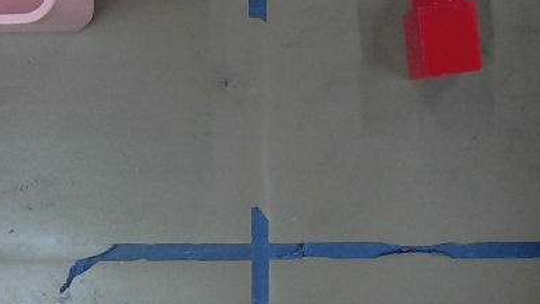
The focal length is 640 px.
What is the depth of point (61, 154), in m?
0.374
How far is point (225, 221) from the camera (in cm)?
37.7
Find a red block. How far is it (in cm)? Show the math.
Pixel: (442, 36)
Edge pixels: (405, 25), (476, 17)
Size in the image = √((476 - 405)² + (25 - 17)²) = 71 px
Physical size ≈ 3.7 cm
Distance = focal length · physical size / size in the image = 640 · 3.7 / 71 = 33.4 cm
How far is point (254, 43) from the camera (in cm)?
36.5
